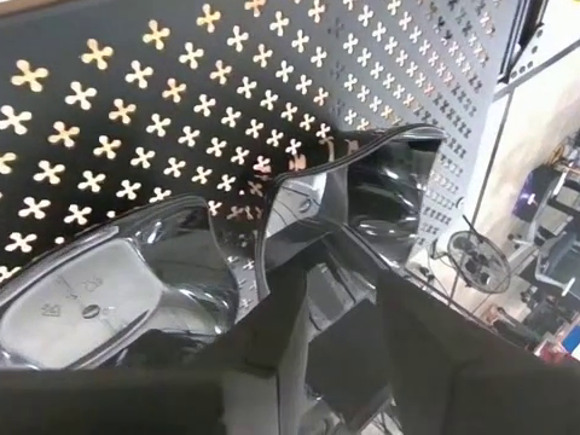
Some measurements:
> Using depth, how far is pixel [552, 103] from pixel [213, 134]? (in cm) No need to be exact. Number only.
378
> Tell me how far into the scene pixel [41, 183] sits, measured from the camera. (in cm) No need to be exact. Number only.
11
> Which has the larger depth value, pixel [459, 373] or pixel [213, 134]?
pixel [213, 134]
> Is distance camera to pixel [552, 103] smaller than 200 cm? Yes or no?
no
